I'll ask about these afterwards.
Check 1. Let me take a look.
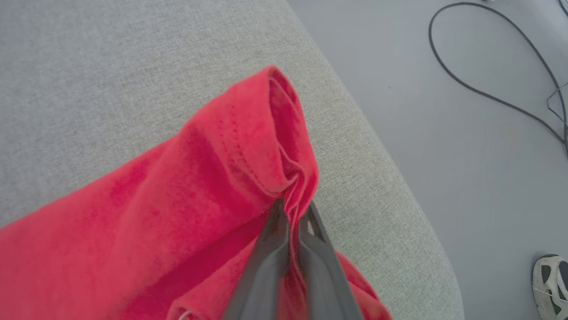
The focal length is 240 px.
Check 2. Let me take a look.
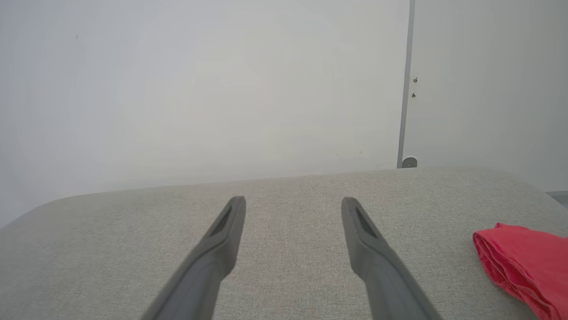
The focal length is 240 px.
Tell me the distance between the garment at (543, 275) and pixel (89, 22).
About 0.878 metres
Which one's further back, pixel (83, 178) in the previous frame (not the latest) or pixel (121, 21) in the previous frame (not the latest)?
Pixel (121, 21) in the previous frame (not the latest)
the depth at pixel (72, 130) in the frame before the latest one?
About 0.178 metres
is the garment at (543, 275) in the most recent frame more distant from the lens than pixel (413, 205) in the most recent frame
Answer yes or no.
No
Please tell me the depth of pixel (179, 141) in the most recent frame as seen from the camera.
About 0.705 metres
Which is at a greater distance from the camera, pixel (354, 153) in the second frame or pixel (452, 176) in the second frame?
Pixel (354, 153) in the second frame
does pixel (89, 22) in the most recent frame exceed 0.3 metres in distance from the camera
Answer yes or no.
Yes
